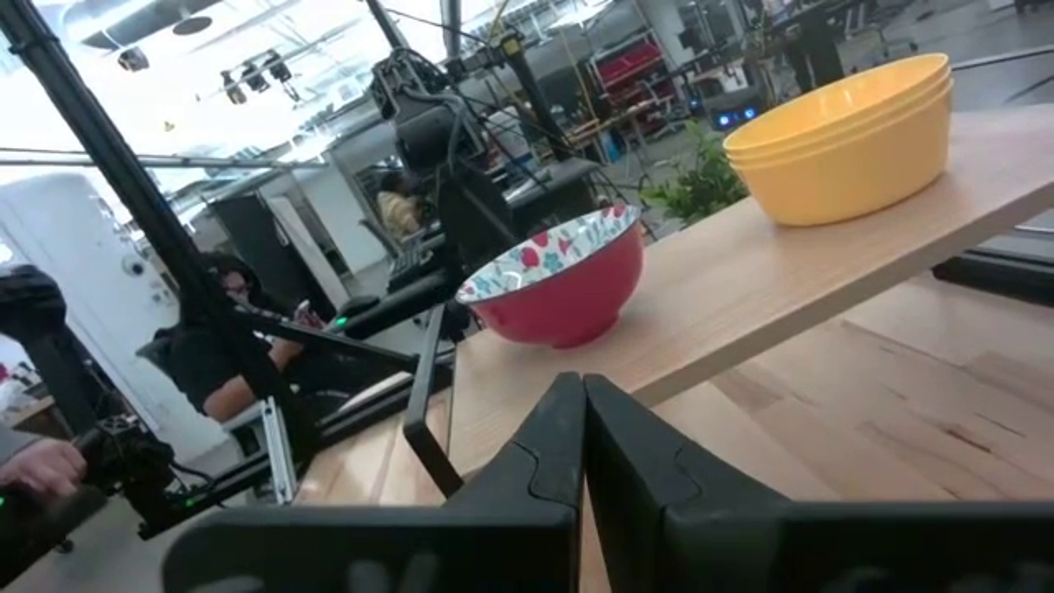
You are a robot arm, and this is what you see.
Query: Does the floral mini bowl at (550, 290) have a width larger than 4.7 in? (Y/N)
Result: N
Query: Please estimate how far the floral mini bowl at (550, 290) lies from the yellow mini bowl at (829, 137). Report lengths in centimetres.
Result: Taking depth into account, the floral mini bowl at (550, 290) and the yellow mini bowl at (829, 137) are 16.4 cm apart.
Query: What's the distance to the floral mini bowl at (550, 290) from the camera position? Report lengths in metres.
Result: The z-distance from the camera to the floral mini bowl at (550, 290) is 0.270 m.
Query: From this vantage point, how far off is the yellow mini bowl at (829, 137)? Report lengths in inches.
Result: In camera coordinates, the yellow mini bowl at (829, 137) has a depth of 10.8 in.
